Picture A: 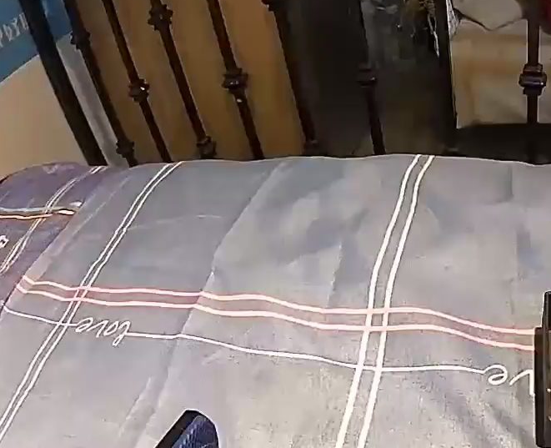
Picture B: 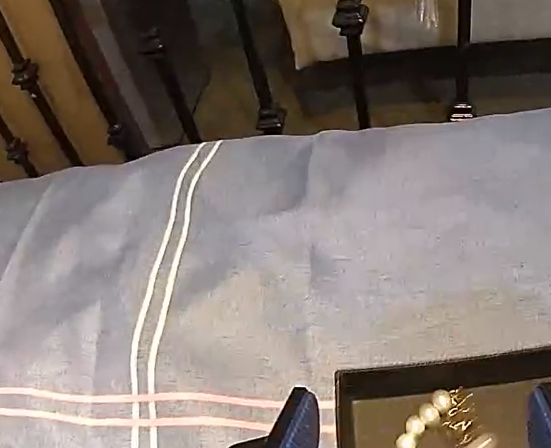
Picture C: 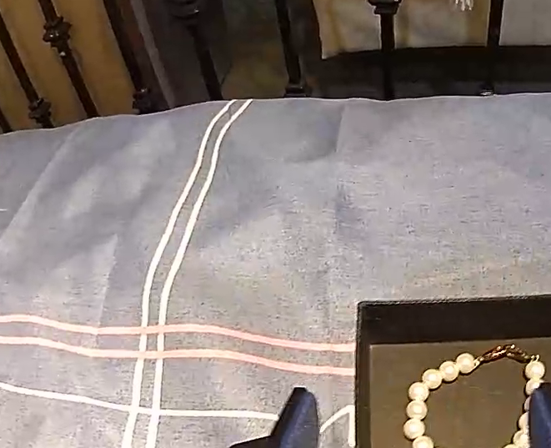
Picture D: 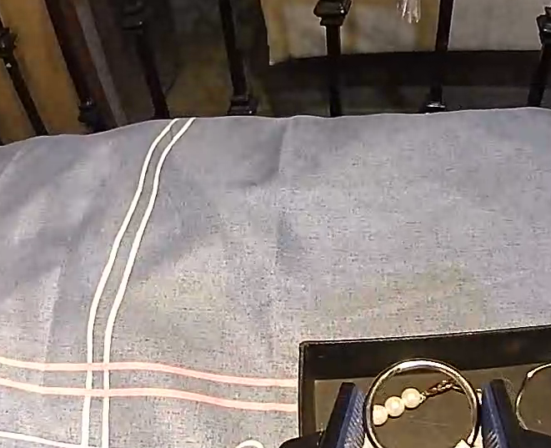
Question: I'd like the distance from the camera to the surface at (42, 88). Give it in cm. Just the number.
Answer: 65.5

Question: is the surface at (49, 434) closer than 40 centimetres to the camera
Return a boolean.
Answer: True

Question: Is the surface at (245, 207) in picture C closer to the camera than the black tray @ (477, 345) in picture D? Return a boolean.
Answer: False

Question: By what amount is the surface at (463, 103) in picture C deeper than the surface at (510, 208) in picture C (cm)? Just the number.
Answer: 6.7

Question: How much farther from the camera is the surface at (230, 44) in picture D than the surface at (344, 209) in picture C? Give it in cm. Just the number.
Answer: 23.9

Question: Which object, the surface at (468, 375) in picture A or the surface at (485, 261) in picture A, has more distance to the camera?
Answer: surface at (485, 261) in picture A

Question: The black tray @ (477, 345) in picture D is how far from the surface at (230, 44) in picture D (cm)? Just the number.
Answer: 44.0

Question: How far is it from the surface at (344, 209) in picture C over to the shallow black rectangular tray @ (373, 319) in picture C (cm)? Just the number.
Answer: 9.2

